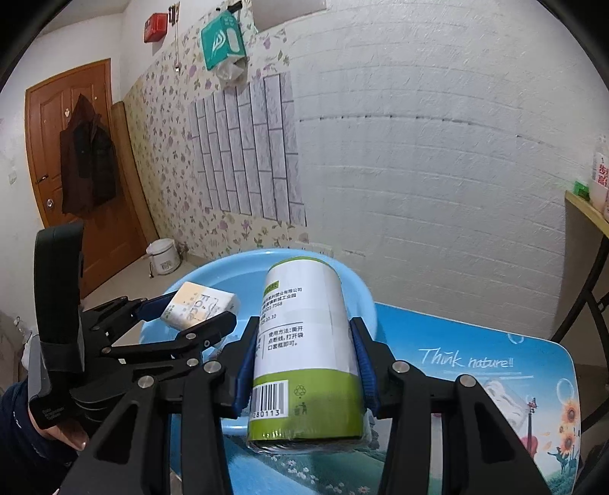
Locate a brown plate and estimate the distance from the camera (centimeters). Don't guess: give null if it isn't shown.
null
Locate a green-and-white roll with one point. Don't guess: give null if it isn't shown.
(305, 343)
